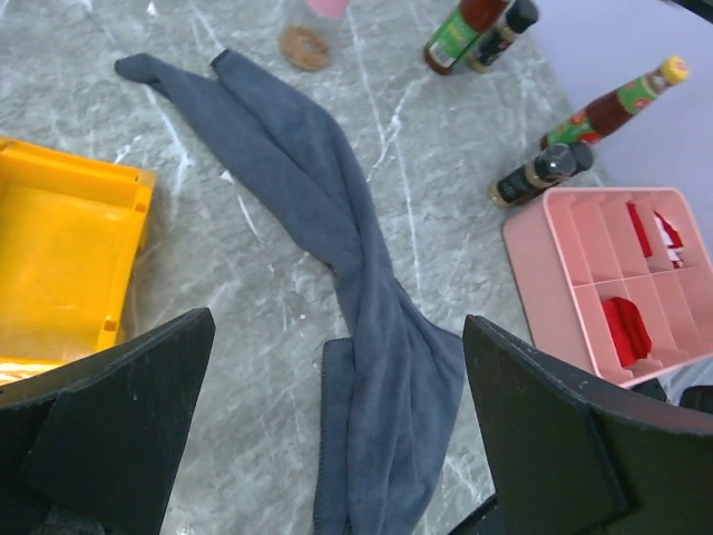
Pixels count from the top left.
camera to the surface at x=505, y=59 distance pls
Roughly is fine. Around 69 centimetres
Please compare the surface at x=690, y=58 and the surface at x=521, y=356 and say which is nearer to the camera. The surface at x=521, y=356
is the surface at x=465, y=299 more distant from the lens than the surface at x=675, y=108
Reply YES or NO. NO
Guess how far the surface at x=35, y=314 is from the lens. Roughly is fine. Around 33 centimetres
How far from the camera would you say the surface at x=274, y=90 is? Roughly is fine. Around 47 centimetres
